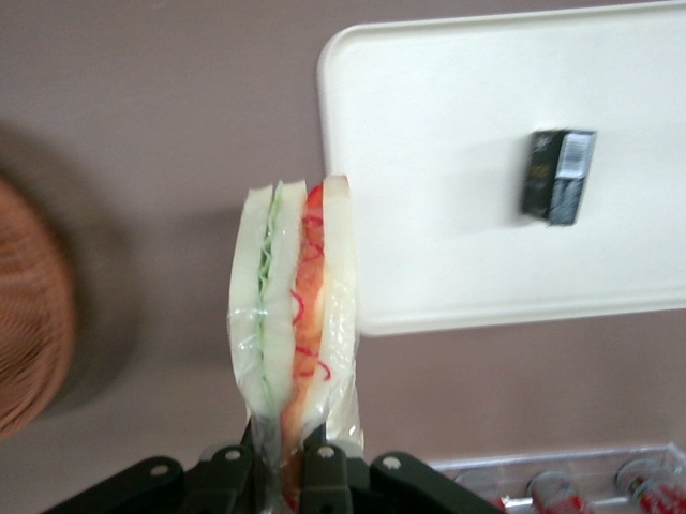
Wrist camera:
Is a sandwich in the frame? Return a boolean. true
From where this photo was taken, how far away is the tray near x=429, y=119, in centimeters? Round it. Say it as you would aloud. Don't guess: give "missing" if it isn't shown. thirty-five centimetres
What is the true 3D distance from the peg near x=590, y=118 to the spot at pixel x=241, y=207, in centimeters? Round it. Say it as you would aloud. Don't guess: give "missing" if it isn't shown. missing
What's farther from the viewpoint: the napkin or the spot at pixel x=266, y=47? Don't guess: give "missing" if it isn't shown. missing
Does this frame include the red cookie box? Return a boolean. false
